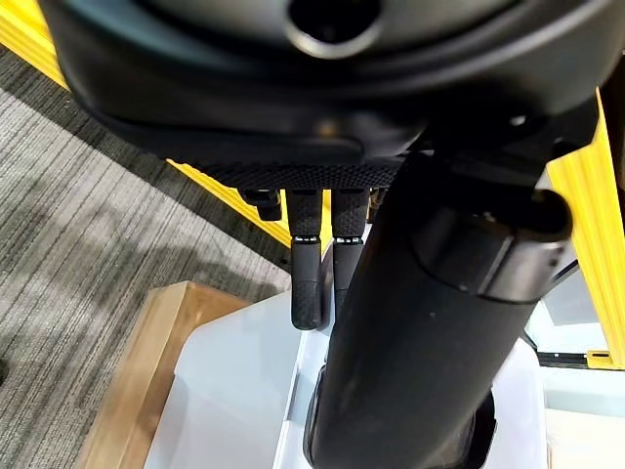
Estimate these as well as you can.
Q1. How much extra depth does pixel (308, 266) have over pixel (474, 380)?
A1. 0.092m

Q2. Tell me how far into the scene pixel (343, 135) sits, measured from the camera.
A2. 0.058m

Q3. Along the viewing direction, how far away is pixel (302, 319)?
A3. 0.176m

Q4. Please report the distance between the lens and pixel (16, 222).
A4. 0.410m

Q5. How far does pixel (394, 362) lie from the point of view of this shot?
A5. 0.081m

